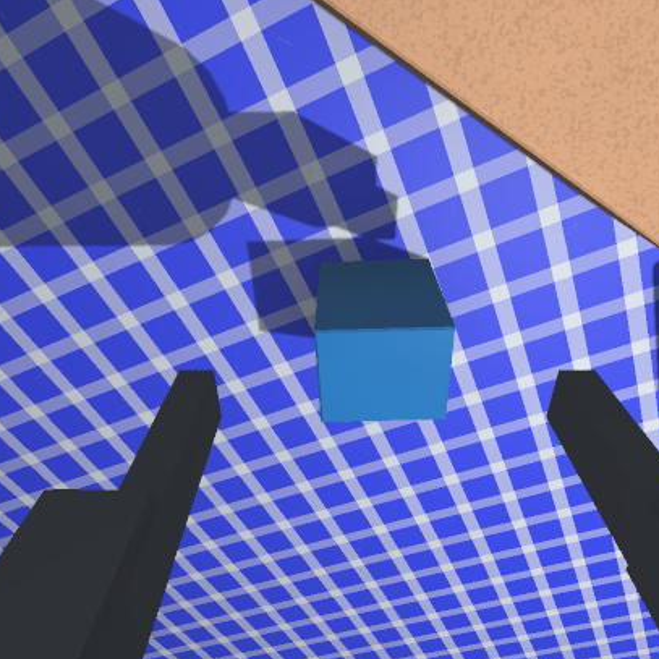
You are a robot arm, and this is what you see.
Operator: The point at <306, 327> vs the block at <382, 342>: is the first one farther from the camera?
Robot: yep
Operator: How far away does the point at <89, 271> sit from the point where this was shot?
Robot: 20.0 centimeters
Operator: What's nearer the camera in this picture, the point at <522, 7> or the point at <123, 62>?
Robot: the point at <522, 7>
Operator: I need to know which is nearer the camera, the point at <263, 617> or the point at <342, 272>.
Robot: the point at <342, 272>
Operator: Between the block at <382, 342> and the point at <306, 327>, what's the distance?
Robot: 6.8 centimeters
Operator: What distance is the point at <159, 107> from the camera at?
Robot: 16.6 centimeters
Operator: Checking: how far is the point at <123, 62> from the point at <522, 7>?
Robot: 12.6 centimeters
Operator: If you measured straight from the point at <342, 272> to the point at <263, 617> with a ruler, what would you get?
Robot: 28.1 centimeters
